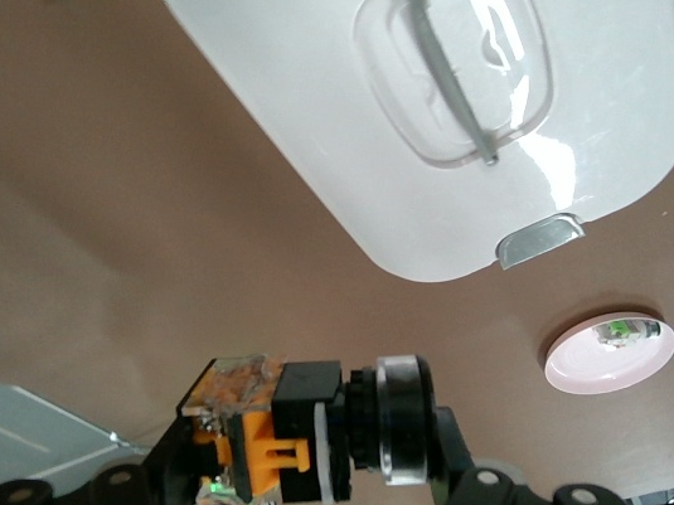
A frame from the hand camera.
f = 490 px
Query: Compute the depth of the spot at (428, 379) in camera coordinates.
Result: 133 mm.
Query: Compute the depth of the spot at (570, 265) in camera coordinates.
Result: 595 mm.
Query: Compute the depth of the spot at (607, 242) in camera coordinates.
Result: 570 mm.
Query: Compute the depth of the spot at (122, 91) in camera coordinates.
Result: 443 mm.
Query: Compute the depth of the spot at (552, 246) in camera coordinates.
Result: 361 mm.
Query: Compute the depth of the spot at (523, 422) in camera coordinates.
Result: 848 mm.
